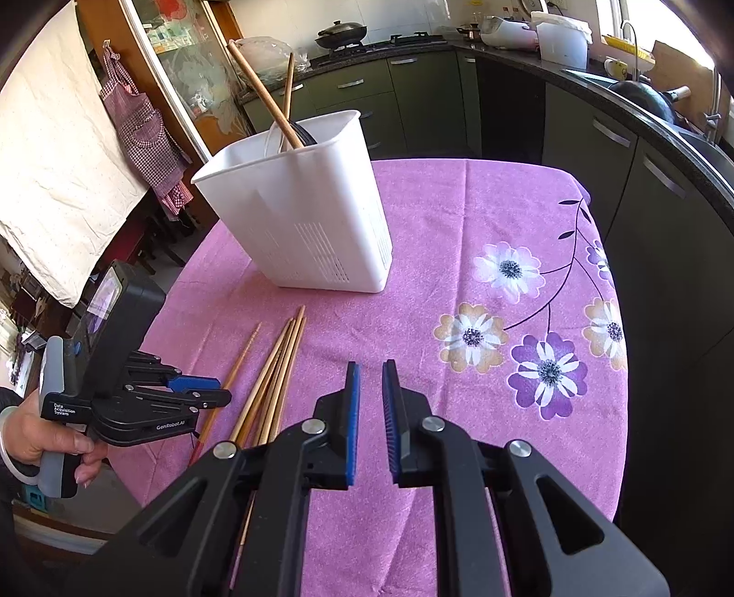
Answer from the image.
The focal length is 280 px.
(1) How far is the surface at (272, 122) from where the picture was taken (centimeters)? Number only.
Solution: 138.9
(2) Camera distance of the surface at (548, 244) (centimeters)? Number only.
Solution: 25.3
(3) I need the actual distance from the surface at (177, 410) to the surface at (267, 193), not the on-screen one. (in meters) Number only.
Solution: 0.166
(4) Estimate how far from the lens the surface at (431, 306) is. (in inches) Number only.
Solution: 9.8
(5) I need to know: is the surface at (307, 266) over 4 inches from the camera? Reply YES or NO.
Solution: YES
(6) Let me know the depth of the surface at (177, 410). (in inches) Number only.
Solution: 6.0
